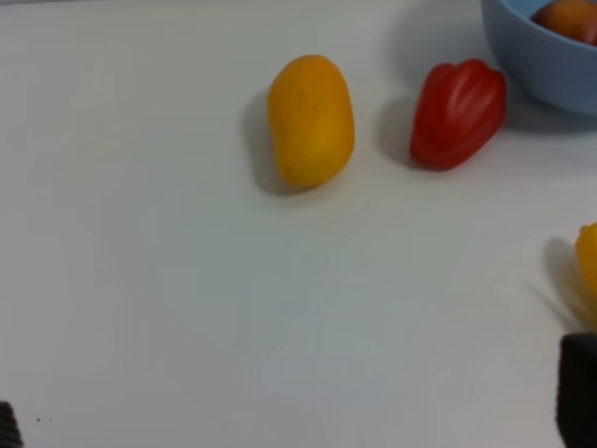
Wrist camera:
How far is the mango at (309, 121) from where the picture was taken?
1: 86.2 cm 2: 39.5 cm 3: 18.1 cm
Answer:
2
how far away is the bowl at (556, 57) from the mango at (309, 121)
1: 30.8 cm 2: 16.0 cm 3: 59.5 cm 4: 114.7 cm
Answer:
2
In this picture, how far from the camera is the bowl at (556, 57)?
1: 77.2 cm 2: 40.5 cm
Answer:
2
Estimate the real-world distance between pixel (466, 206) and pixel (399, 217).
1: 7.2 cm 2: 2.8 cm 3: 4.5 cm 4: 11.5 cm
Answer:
3
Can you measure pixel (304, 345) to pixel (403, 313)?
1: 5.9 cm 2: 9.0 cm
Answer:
1
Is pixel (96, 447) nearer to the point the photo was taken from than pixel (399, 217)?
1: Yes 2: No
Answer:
1
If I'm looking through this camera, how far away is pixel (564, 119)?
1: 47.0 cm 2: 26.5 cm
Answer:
1
